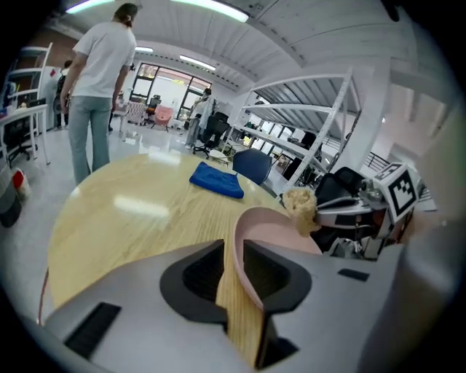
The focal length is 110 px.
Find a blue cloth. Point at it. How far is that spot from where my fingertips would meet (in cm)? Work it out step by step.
Where the fingertips would meet: pixel (239, 236), depth: about 11.0 cm
Blue cloth: pixel (206, 176), depth: about 32.1 cm
Forward = object depth - fingertip depth = 32.1 - 11.0 = 21.1 cm
Right of the fingertips: about -8.5 cm
Down from the fingertips: about -8.2 cm
Distance = sqrt(forward^2 + right^2 + down^2) = sqrt(21.1^2 + (-8.5)^2 + (-8.2)^2) = 24.2 cm
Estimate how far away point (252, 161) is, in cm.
113.4
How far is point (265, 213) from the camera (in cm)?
26.8
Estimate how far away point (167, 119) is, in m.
3.49
